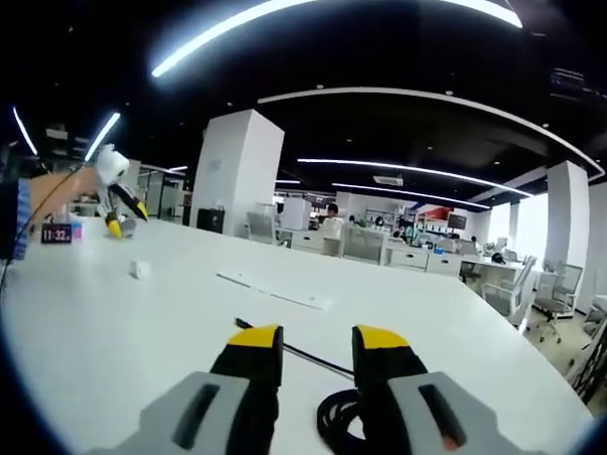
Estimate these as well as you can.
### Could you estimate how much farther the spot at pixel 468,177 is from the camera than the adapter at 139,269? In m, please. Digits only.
3.54

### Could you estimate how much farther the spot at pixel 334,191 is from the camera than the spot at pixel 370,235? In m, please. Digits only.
3.30

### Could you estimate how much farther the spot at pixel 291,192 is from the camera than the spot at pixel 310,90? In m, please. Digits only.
2.82

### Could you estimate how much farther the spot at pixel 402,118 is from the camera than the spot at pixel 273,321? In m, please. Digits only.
2.44

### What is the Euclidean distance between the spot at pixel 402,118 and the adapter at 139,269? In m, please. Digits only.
3.55

